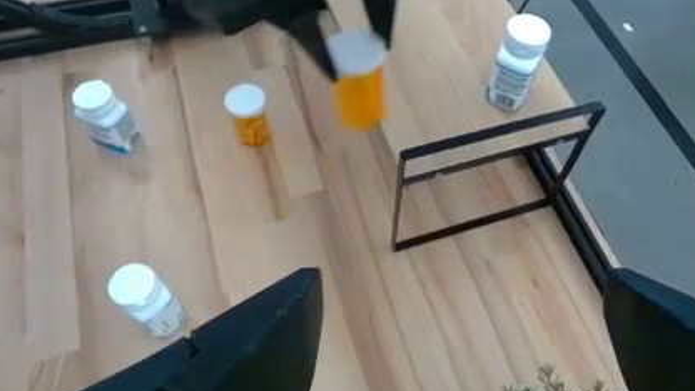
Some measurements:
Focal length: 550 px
> How far do I shift left or right to line up with the white medicine bottle seen at x=139, y=291? No need to be exact.
10 inches left
> From the end effector's own viewpoint, up or down to point at the translucent orange medicine bottle seen at x=358, y=49?
up
> What is the lateral distance, with direction, from the gripper tips to the white cap seen at x=528, y=32? No need to be exact.
3 inches right
> How far does the translucent orange medicine bottle seen at x=358, y=49 sit to either side of the jaws? No need to be exact.
2 inches left
> In the direction the gripper is pointing, how far off is the translucent orange medicine bottle seen at x=358, y=49? No need to be exact.
12 inches
